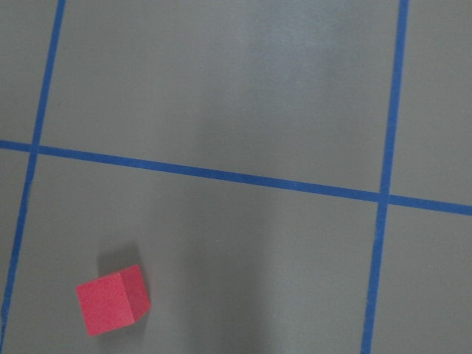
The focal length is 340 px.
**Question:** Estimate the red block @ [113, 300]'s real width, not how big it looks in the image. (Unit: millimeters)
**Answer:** ~66mm.

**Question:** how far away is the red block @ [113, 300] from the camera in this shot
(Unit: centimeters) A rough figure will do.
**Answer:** ~33cm.

